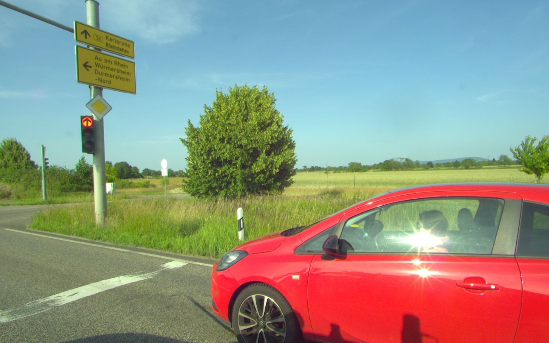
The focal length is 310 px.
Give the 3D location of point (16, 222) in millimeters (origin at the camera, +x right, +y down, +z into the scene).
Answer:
(-10064, 1892, 11814)

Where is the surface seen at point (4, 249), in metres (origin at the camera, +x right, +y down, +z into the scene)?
(-6.19, 1.71, 6.91)

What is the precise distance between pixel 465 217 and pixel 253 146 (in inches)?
603

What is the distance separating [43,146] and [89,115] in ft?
55.3

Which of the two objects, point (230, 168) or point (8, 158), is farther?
point (8, 158)

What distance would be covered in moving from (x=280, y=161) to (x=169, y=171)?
795 centimetres

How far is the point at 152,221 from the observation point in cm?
916

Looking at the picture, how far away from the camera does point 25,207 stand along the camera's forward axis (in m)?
17.6

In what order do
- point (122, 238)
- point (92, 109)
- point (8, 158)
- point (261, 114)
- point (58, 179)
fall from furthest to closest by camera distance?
1. point (8, 158)
2. point (58, 179)
3. point (261, 114)
4. point (92, 109)
5. point (122, 238)

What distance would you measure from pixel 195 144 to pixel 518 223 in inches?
680

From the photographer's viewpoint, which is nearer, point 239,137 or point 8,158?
point 239,137

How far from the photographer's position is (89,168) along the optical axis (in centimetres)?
3039

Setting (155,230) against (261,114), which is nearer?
(155,230)

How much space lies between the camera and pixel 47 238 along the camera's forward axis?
27.4 ft

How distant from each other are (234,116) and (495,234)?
15376 mm

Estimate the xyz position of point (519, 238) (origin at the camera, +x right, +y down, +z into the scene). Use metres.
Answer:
(2.31, 0.61, 3.06)

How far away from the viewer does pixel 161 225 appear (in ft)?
31.4

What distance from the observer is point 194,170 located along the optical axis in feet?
57.9

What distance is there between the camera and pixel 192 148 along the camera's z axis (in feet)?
58.4

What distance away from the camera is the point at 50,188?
86.2ft

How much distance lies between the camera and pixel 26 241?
798cm

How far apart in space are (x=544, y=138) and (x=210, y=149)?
21.7 meters

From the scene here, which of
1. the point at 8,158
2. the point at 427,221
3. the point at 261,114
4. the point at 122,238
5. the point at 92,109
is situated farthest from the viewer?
the point at 8,158
